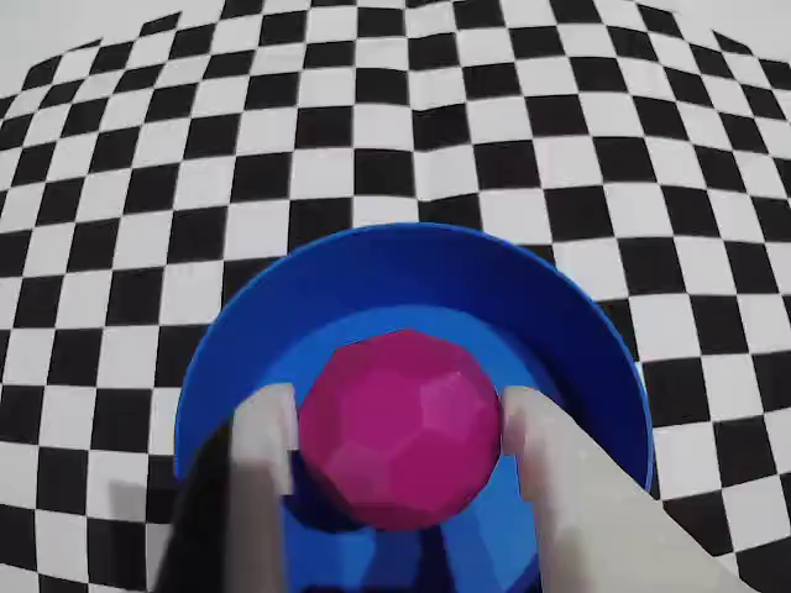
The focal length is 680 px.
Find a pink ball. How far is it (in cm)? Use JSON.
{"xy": [399, 416], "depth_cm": 11.4}
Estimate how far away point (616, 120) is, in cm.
22.6
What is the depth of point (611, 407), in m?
0.154
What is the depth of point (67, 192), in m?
0.208
